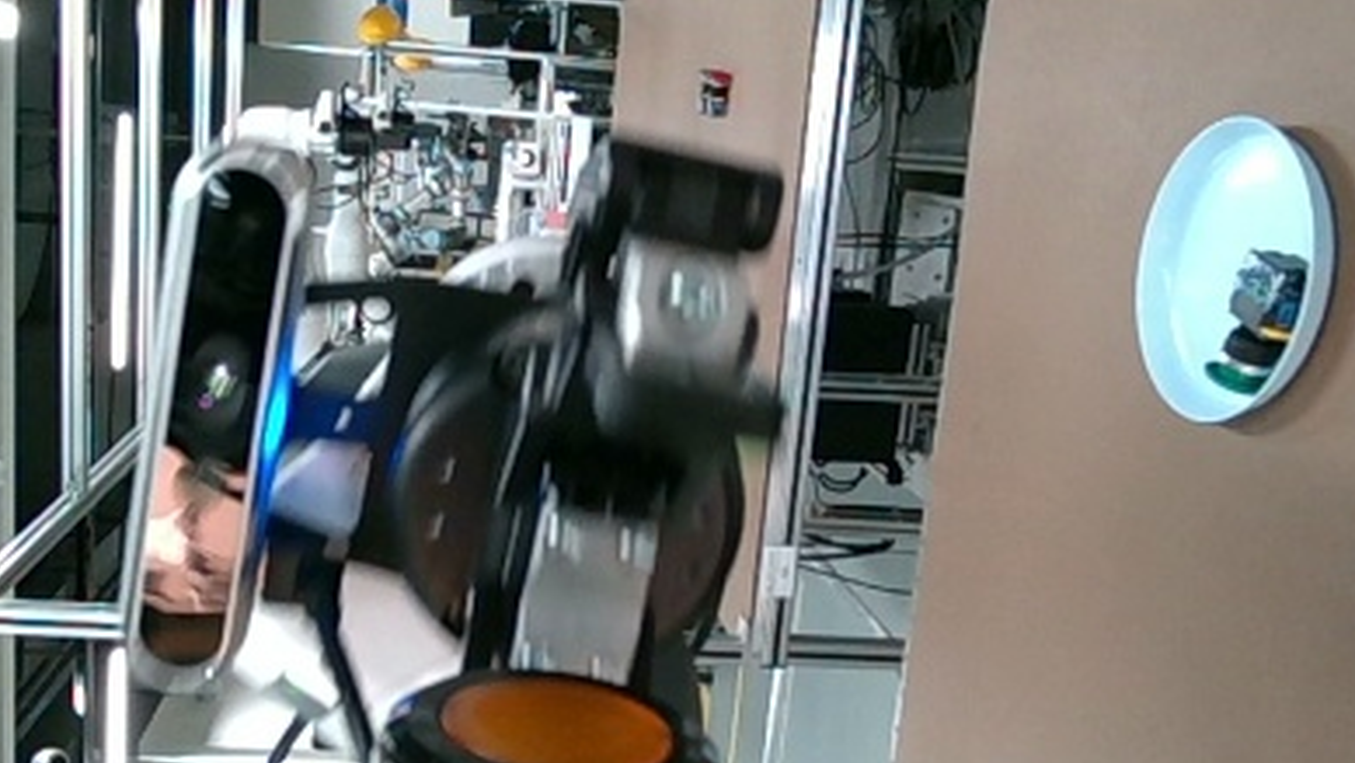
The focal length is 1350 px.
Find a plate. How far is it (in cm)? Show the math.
Location: (1245, 189)
Opposite edges: (1234, 116), (1234, 416)
Size in the image = 416 - 116 = 300 px
Physical size ≈ 18.7 cm
Distance from the camera = focal length × physical size / size in the image = 1350 × 18.7 / 300 = 84.2 cm
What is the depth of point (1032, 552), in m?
1.094
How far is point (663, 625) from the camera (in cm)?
25.7
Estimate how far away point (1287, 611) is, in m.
0.767
